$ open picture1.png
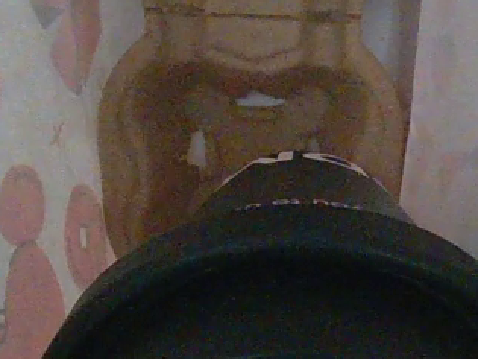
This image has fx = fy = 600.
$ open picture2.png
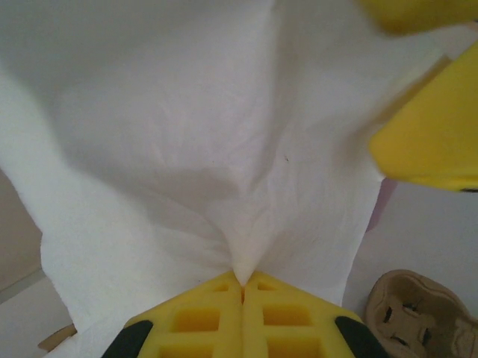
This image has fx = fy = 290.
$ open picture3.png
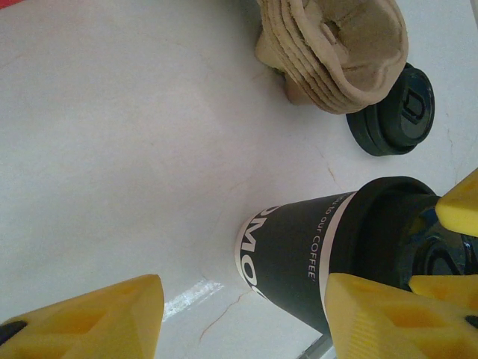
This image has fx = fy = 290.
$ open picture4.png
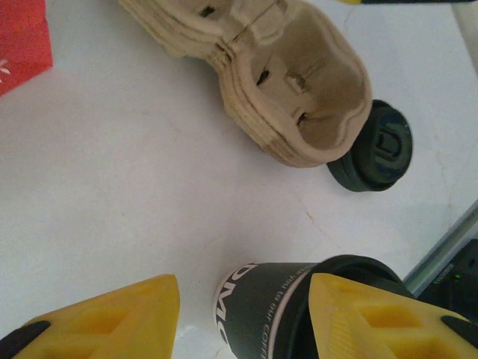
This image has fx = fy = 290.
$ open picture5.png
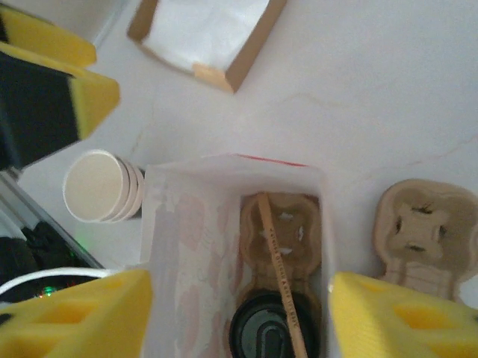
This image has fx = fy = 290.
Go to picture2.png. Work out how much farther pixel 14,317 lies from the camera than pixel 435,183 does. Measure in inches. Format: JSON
{"answer_in": 14.0}
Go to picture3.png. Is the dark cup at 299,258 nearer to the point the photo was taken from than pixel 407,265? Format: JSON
{"answer": false}
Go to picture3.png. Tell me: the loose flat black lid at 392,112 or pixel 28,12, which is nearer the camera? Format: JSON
{"answer": "pixel 28,12"}
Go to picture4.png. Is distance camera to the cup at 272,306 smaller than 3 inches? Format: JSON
{"answer": false}
